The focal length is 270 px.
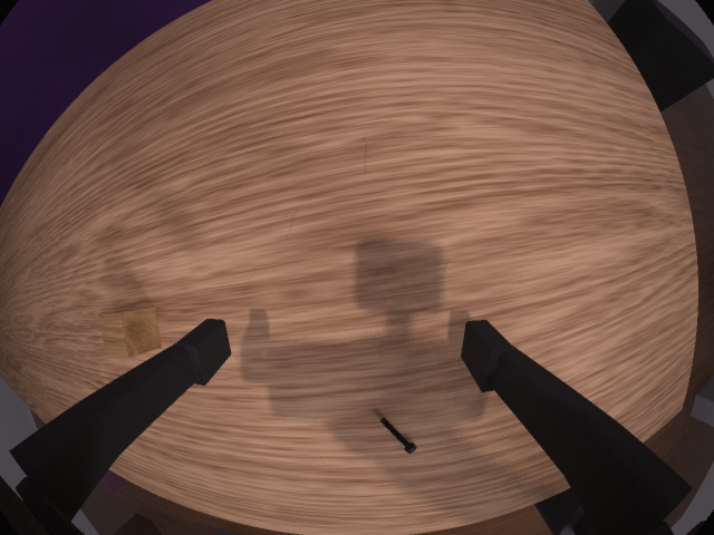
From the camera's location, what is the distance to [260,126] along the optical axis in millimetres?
163

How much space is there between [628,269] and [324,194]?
24.1 centimetres

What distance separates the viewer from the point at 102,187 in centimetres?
18.1

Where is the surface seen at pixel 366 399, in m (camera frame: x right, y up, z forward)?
(0.006, -0.082, 0.153)

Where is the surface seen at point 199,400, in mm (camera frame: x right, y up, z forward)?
(-122, -103, 165)

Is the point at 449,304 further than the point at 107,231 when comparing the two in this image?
No

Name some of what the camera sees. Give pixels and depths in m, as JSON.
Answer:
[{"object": "bolt", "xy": [399, 437], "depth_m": 0.145}, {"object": "block", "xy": [129, 331], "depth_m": 0.138}]

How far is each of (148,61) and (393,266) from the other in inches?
14.44

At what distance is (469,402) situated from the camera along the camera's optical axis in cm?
14.7

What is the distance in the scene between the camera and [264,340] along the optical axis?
0.524 feet

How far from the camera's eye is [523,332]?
0.474 feet

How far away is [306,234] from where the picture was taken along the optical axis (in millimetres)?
158

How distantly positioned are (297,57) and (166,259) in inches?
7.36

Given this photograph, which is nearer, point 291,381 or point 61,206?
point 291,381

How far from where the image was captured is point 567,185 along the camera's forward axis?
142 millimetres

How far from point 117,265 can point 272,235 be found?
16.7 cm

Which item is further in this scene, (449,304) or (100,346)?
(100,346)

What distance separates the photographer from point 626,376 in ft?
0.433
